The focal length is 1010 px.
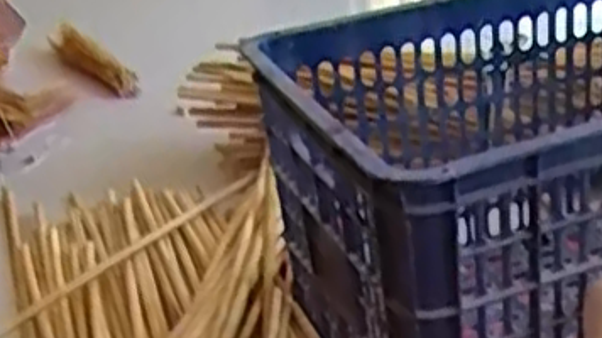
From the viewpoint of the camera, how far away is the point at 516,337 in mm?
689

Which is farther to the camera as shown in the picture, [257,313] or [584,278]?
[257,313]

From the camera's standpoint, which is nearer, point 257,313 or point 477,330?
point 477,330

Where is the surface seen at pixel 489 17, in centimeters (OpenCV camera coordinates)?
(17.5, -14.0, 93.4)

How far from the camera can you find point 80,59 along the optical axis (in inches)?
69.58

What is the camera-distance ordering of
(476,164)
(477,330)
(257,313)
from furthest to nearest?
(257,313) → (477,330) → (476,164)

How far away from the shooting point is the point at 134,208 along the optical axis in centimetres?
117.5

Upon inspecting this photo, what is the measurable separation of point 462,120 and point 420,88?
5.9 centimetres

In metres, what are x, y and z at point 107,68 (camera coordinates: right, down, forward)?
(-0.311, -0.161, 1.656)

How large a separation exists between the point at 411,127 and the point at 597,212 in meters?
0.34

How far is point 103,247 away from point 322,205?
17.20 inches

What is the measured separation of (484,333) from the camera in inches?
26.67

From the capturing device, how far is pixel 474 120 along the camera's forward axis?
99.6 cm

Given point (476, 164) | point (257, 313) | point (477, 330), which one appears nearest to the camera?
point (476, 164)

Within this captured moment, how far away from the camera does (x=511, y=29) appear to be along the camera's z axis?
37.42 inches

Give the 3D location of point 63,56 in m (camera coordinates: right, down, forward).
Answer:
(-0.425, -0.200, 1.846)

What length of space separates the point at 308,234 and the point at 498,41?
26.9 centimetres

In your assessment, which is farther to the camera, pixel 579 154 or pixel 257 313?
pixel 257 313

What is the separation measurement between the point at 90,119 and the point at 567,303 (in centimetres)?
100.7

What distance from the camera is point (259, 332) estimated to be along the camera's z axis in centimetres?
89.6

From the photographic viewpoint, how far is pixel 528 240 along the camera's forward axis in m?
0.66

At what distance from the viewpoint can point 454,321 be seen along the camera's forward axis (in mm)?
661

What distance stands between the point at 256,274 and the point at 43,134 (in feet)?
2.13
